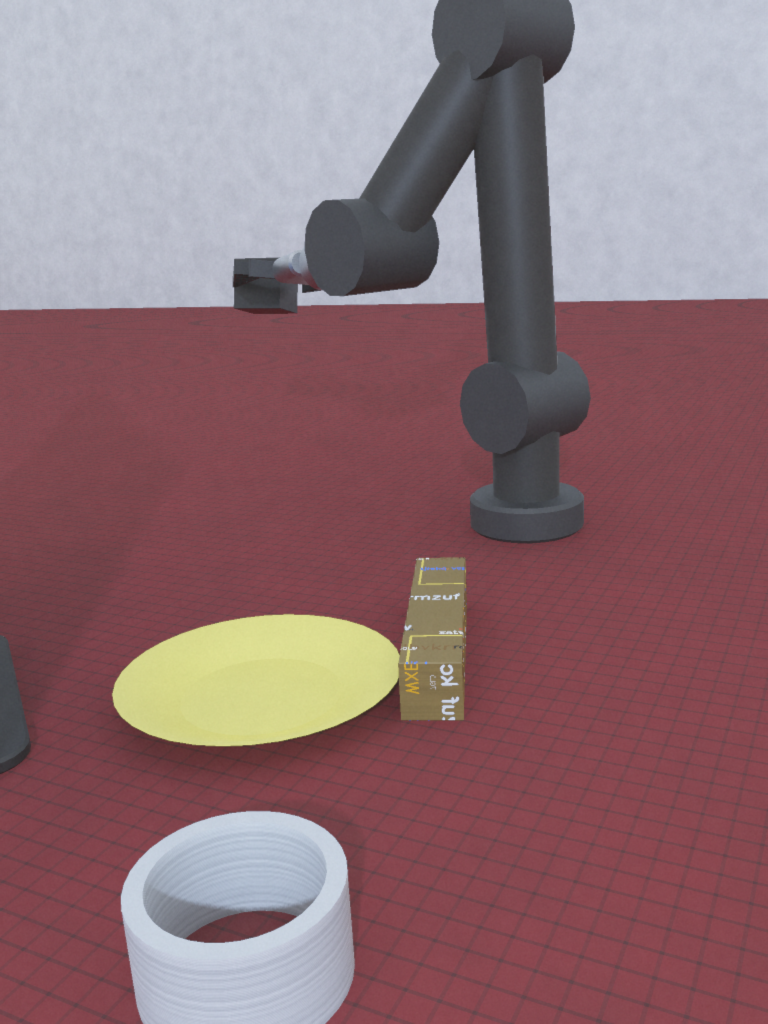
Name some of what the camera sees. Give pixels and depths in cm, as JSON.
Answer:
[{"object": "box", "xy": [434, 642], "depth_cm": 62.5}]

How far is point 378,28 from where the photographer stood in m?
3.373

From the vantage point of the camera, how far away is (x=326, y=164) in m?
3.607

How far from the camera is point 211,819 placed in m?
0.439

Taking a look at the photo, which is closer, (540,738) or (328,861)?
(328,861)

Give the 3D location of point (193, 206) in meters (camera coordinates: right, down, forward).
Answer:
(-0.779, -1.249, 3.921)

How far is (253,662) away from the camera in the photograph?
697 mm

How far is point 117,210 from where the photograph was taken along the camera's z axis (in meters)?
4.095

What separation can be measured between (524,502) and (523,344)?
0.501ft

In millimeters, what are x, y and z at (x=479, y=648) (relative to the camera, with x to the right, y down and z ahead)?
(70, 101, 708)

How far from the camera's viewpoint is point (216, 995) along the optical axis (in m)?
0.359

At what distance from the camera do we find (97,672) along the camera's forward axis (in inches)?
27.74

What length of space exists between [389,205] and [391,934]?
0.639 meters

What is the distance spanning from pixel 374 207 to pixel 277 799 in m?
0.548

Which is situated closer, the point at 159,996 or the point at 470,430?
the point at 159,996

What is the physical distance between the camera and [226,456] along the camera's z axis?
1.352 meters

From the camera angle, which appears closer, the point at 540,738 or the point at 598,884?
the point at 598,884

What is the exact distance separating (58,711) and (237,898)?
0.258m
